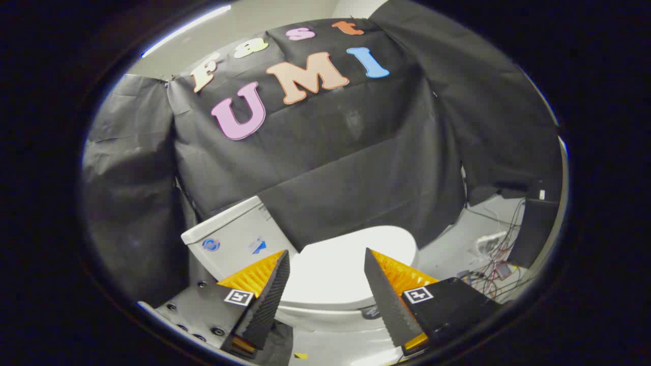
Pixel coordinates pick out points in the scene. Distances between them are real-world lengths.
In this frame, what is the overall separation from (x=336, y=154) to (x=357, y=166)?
11.5cm

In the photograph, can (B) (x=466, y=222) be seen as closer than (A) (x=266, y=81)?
No

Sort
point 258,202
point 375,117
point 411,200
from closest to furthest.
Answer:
point 258,202 → point 375,117 → point 411,200

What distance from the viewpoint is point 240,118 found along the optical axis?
691 mm

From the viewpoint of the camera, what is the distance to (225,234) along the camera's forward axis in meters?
0.398

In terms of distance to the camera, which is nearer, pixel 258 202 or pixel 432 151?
pixel 258 202

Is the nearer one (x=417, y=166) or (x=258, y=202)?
(x=258, y=202)

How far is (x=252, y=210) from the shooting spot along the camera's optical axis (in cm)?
55.1

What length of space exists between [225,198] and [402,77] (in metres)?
1.210

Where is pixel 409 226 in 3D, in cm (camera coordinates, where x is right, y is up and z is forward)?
(42.9, -22.5, 79.8)

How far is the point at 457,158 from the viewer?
74.8 cm

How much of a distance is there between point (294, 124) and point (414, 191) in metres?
0.702

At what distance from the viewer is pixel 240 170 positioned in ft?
2.482

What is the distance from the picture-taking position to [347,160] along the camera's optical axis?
2.463 ft

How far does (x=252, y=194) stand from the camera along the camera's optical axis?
0.779m

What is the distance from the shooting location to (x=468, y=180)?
75.5 cm

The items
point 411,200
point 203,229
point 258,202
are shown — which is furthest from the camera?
point 411,200

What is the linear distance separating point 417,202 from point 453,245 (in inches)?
13.46

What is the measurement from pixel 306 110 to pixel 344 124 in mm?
193

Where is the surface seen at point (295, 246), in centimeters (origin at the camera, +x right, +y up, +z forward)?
(-17.6, -33.9, 81.4)

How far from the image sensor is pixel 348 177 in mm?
764

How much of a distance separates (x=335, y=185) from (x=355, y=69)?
2.278 ft

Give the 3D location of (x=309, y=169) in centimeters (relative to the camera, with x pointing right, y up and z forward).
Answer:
(-9.0, 11.1, 76.3)
